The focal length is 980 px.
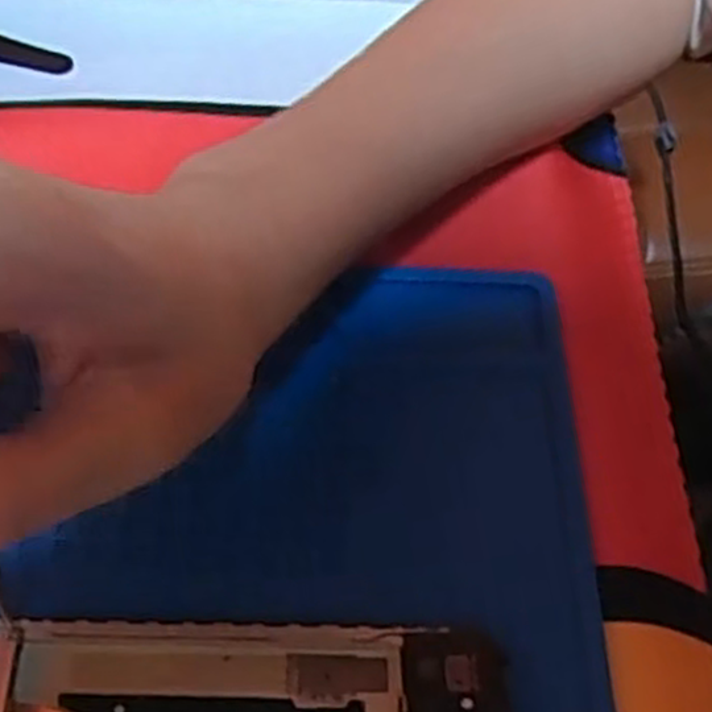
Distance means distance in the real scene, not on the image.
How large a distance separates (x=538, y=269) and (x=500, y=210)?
0.029 meters

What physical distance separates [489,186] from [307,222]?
102 mm

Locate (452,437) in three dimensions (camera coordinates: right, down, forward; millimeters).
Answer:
(25, 21, 255)

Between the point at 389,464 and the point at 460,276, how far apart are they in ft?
0.227

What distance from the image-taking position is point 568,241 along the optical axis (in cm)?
31.4

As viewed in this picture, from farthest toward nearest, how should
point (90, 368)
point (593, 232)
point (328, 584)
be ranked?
point (593, 232) → point (328, 584) → point (90, 368)

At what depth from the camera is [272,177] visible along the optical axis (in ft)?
0.781

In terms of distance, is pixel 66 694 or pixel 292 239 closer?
pixel 66 694

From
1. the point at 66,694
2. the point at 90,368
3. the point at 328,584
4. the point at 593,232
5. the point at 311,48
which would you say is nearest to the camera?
the point at 90,368

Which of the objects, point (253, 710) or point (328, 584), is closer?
point (253, 710)

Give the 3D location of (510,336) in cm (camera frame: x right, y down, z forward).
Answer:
(4.3, -0.5, 27.8)

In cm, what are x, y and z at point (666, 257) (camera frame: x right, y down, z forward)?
(23.1, -7.1, 76.4)

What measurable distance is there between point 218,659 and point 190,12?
0.806 ft

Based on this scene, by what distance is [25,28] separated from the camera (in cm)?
35.0

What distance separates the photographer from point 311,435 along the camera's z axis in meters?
0.253

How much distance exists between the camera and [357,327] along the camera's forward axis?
27.8 centimetres

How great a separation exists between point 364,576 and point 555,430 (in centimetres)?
6.7

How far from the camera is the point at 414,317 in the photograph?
28.2 centimetres

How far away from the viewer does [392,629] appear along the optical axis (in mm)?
217

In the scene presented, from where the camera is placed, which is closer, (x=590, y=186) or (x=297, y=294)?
(x=297, y=294)

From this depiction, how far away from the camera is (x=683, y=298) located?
75.6 centimetres

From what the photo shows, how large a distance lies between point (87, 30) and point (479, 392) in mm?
199

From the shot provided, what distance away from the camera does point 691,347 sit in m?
0.620
